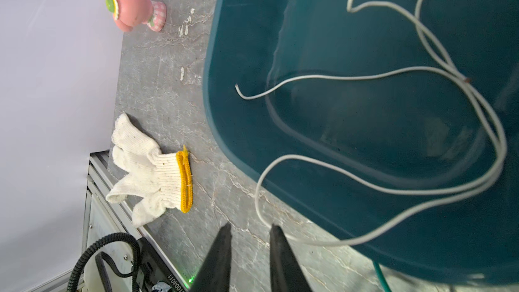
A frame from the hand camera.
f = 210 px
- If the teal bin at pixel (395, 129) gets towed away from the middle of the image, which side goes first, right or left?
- Right
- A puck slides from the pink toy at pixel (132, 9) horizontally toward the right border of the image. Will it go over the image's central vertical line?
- Yes
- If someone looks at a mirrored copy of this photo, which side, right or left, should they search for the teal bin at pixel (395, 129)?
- Left
